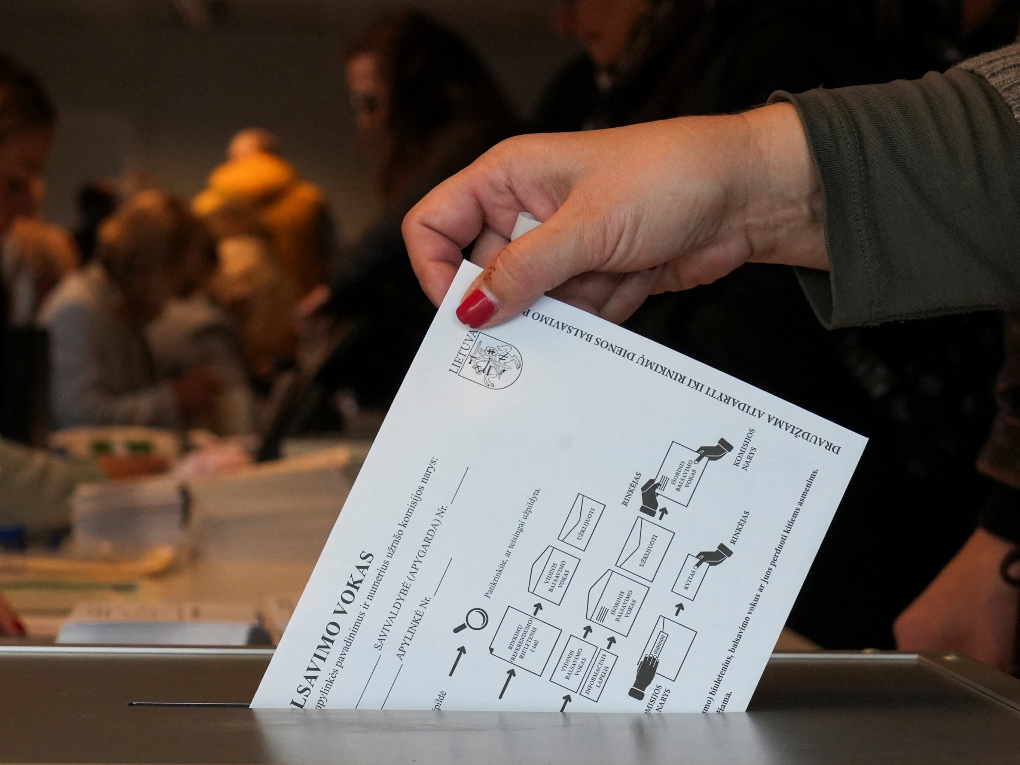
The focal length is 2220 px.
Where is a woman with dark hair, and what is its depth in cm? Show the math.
Position in the image: (415, 155)
Endpoints: (357, 404), (439, 23)
Apparent size = sqrt((439 - 357)^2 + (404 - 23)^2) = 390 px
Actual size ≈ 55.7 cm
Depth = focal length * actual size / apparent size = 2220 * 55.7 / 390 = 317.1 cm
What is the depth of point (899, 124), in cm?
117.7
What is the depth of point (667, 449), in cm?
112.1
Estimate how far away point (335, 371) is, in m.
3.369
